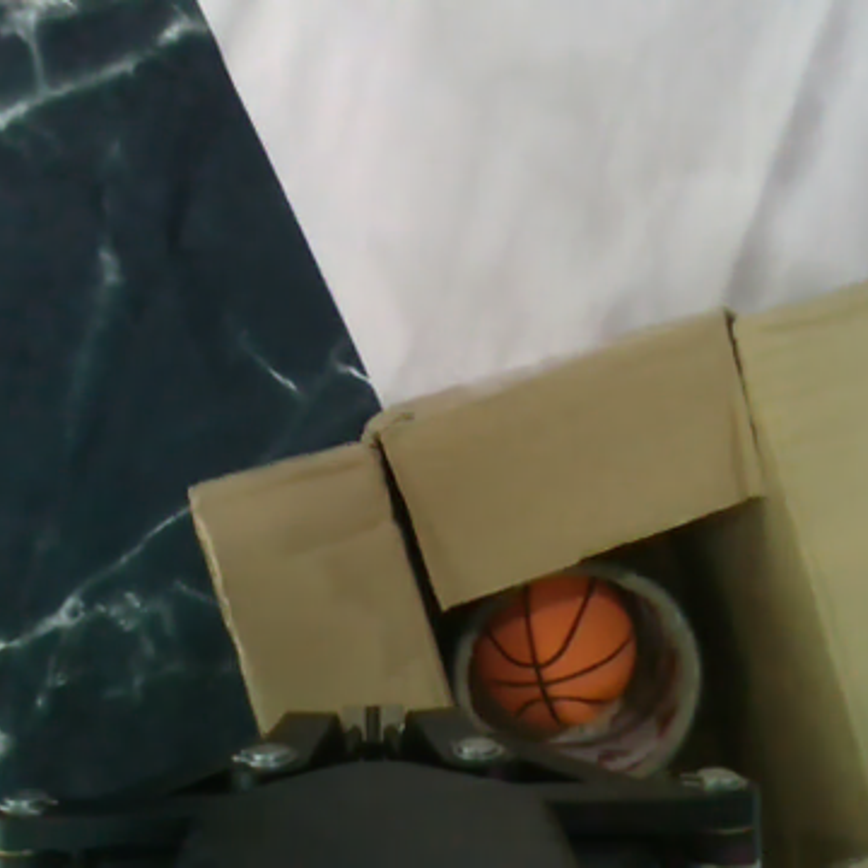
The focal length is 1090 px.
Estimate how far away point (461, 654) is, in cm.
37.9
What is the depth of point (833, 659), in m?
0.31
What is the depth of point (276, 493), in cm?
28.3
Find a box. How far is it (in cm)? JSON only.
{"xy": [779, 437], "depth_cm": 30.6}
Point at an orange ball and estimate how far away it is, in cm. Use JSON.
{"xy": [555, 654], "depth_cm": 38.5}
